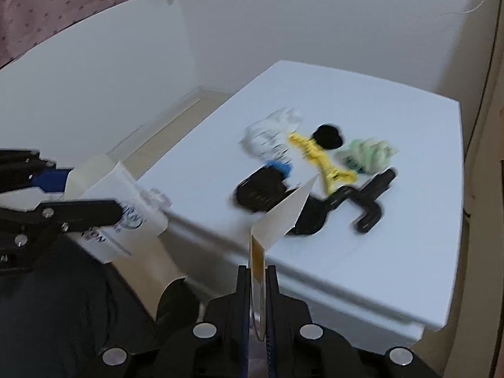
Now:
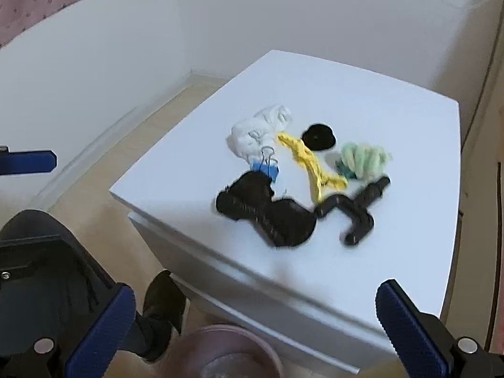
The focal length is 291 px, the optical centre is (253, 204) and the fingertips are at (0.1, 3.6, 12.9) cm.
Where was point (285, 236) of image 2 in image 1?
[299, 224]
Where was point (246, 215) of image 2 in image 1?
[263, 207]
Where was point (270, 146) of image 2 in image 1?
[283, 144]
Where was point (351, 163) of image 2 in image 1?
[358, 157]
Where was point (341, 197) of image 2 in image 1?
[350, 190]
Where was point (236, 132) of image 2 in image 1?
[249, 134]
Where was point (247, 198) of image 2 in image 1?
[263, 191]
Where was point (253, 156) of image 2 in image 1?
[267, 155]
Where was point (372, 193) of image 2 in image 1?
[380, 185]
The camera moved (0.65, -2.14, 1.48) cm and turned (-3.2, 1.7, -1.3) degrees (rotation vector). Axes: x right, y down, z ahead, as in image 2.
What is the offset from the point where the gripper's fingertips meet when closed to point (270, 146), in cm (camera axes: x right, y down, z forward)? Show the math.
Match in image 1: (283, 144)
Lens distortion: small
Without the rotation = (283, 144) rotated by (3.2, -1.7, 1.3) degrees = (276, 128)
Parallax in y = 128 - 146 = -18 px
Pixels from centre = 128 - 204 = -76 px
Depth = (focal length × move down - pixels from centre × move ahead) / parallax = (291 × (-2.14) - (-76) × 1.48) / (-18) = (-622.74 - (-112.48)) / (-18) = -510.26 / (-18) = 28.3 cm
Right of the camera = (x - centre x) × depth / focal length = (270 - 253) × 28.3 / 291 = 1.7 cm
Down from the camera = (y - centre y) × depth / focal length = (146 - 204) × 28.3 / 291 = -5.6 cm
From the fingertips = (right, down, depth) - fingertips = (1.7, -5.6, 28.3) - (0.1, 3.6, 12.9) = (1.6, -9.2, 15.4) cm
Between the fingers? no
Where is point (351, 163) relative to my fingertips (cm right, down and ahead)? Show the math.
Match in image 1: (358, 157)
Lens distortion: small
Without the rotation = (358, 157) rotated by (3.2, -1.7, 1.3) degrees = (351, 143)
Parallax in y = 143 - 163 = -20 px
Pixels from centre = 143 - 204 = -61 px
Depth = (focal length × move down - pixels from centre × move ahead) / parallax = (291 × (-2.14) - (-61) × 1.48) / (-20) = (-622.74 - (-90.28)) / (-20) = -532.46 / (-20) = 26.6 cm
Right of the camera ≈ 9.4 cm
Down from the camera ≈ -3.9 cm
From the fingertips = (right, down, depth) - fingertips = (9.4, -3.9, 26.6) - (0.1, 3.6, 12.9) = (9.3, -7.5, 13.7) cm
Between the fingers? no
